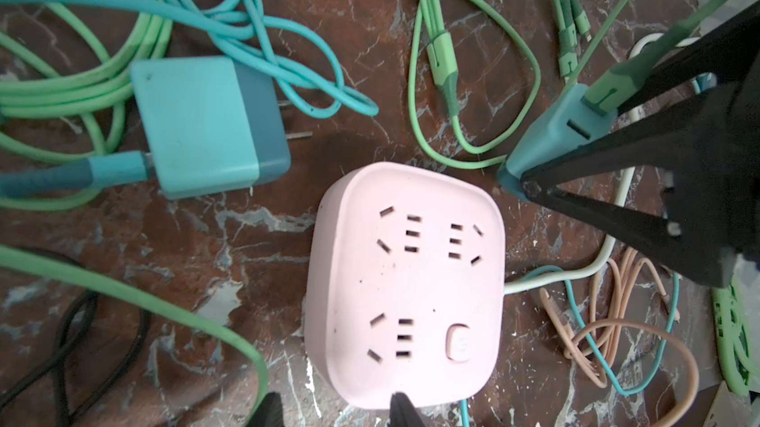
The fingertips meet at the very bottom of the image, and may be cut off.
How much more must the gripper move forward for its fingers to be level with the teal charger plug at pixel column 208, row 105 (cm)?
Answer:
4.9 centimetres
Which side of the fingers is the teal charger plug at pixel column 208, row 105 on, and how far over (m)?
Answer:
0.042 metres to the left
